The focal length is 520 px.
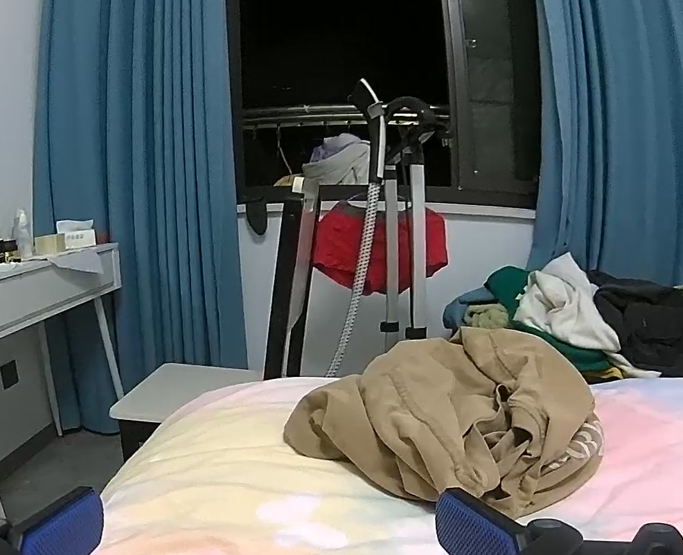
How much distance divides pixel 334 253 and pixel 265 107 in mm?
918

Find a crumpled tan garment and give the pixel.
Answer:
(454,420)

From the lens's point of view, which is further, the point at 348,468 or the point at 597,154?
the point at 597,154

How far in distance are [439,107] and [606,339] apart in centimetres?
119.0

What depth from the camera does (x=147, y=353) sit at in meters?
1.96

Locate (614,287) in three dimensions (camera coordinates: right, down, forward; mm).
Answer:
(840, 1, 1400)

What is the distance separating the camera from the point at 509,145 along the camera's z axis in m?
1.95

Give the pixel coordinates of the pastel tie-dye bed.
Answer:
(267, 510)

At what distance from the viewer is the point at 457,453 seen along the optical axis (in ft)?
1.59

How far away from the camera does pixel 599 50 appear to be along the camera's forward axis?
1.62 m

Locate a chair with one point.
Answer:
(197, 384)

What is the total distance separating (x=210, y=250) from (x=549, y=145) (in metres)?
1.34

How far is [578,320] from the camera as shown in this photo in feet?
4.38

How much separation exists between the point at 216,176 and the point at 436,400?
1.54 meters

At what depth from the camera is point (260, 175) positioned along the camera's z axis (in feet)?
7.27

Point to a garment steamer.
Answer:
(391,246)

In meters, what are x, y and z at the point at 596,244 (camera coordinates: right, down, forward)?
(0.952, -0.149, 1.719)

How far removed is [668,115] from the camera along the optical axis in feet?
5.20

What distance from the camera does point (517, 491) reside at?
489 millimetres

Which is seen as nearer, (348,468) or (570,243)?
(348,468)
